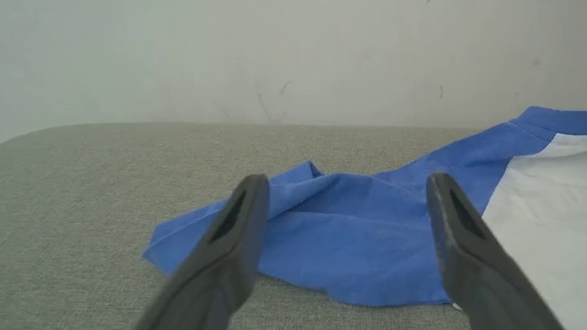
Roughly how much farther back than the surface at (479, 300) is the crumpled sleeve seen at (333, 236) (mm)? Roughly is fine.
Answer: ~185 mm
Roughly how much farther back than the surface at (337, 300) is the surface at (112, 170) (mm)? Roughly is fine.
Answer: ~165 mm
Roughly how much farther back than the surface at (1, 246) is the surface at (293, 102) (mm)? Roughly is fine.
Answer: ~282 mm
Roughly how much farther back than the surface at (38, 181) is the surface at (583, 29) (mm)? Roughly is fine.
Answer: ~61 mm
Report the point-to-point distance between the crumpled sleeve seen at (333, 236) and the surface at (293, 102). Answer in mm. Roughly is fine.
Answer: ~375 mm
